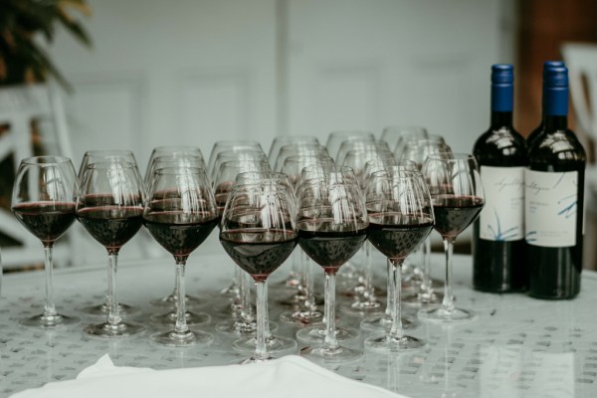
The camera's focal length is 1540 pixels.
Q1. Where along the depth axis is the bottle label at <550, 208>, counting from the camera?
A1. approximately 1.94 m

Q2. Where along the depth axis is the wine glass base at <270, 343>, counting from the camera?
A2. approximately 1.81 m

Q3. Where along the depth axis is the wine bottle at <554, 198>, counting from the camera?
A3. approximately 1.94 m

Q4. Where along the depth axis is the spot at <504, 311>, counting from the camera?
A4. approximately 1.96 m

